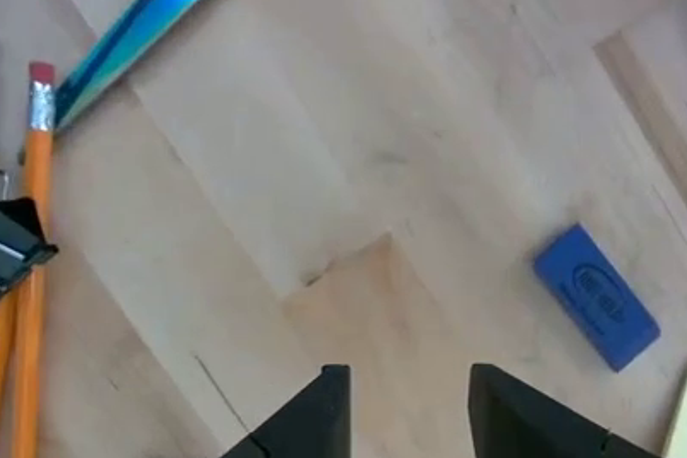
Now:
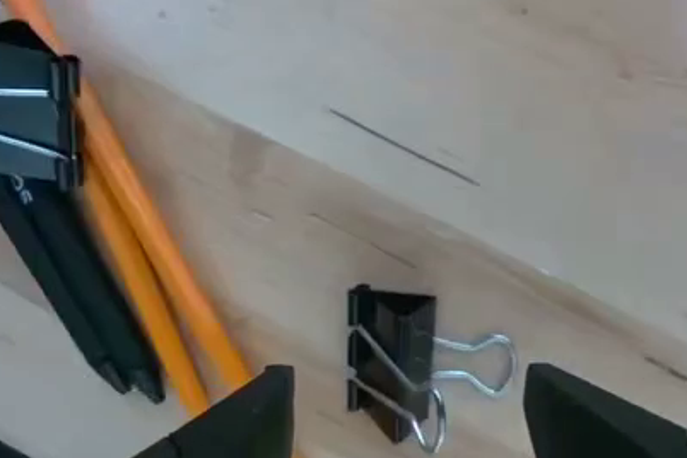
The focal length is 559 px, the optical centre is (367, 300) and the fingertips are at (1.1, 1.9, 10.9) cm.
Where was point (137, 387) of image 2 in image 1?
out of view
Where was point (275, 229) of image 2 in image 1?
[116, 398]
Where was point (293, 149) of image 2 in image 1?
[157, 359]
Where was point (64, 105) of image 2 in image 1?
[27, 270]
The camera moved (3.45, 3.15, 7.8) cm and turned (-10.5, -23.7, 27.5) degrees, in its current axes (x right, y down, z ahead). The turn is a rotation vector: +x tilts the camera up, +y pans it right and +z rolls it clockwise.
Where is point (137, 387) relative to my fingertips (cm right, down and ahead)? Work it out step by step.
Match in image 1: out of view, so can't triangulate
Depth ≈ 15.7 cm
Right of the camera = (x − centre x) × depth ÷ focal length = (137 − 367) × 15.7 ÷ 559 = -6.5 cm
Down from the camera = (y − centre y) × depth ÷ focal length = (387 − 300) × 15.7 ÷ 559 = 2.4 cm
From the fingertips = (right, down, depth) − fingertips = (-6.5, 2.4, 15.7) − (1.1, 1.9, 10.9) = (-7.6, 0.5, 4.8) cm
Between the fingers? no
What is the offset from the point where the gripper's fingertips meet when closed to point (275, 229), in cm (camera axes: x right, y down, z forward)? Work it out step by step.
Match in image 1: (116, 398)
Lens distortion: small
With the camera's turn undone = (116, 398) rotated by (10.5, 23.7, -27.5) degrees = (400, 336)
Shift in x = 400 − 275 = 125 px
Pixels from centre = 400 − 367 = 33 px
Depth = (focal length × move right − pixels from centre × move ahead) ÷ shift = (559 × 3.45 − 33 × 7.8) ÷ 125 = (1928.55 − 257.4) ÷ 125 = 1671.15 ÷ 125 = 13.4 cm
Right of the camera = (x − centre x) × depth ÷ focal length = (275 − 367) × 13.4 ÷ 559 = -2.2 cm
Down from the camera = (y − centre y) × depth ÷ focal length = (229 − 300) × 13.4 ÷ 559 = -1.7 cm
From the fingertips = (right, down, depth) − fingertips = (-2.2, -1.7, 13.4) − (1.1, 1.9, 10.9) = (-3.3, -3.6, 2.5) cm
Between the fingers? no
